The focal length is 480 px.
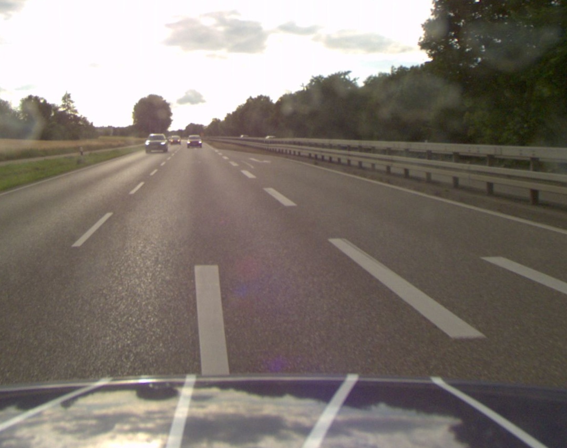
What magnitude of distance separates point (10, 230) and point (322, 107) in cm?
5705

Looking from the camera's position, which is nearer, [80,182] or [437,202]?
[437,202]

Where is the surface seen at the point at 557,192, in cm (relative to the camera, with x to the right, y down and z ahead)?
(426, -60, 873)

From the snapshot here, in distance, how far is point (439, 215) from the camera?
32.9 feet

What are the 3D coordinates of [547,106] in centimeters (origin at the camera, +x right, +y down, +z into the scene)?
(1404, -670, 2875)

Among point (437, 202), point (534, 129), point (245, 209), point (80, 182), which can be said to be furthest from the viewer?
point (534, 129)

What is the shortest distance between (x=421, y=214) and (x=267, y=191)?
15.0ft

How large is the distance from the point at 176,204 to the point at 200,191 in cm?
220

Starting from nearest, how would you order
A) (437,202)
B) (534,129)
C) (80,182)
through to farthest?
1. (437,202)
2. (80,182)
3. (534,129)

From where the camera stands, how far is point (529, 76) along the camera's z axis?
23914mm

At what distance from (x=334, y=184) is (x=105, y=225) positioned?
8230mm

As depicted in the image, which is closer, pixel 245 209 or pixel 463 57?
pixel 245 209

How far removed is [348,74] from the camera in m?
68.7

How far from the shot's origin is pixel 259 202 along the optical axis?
1141 cm

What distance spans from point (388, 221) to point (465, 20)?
22.1 m

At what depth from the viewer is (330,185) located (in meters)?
14.8

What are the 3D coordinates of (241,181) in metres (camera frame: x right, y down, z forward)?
(-1.46, -1.41, 15.85)

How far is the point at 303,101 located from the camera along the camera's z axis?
220 ft

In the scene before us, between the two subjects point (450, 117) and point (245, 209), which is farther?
point (450, 117)

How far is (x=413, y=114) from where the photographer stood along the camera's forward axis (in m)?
64.0

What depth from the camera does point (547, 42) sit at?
2295cm

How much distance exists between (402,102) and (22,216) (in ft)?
210

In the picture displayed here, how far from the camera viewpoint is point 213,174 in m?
18.7
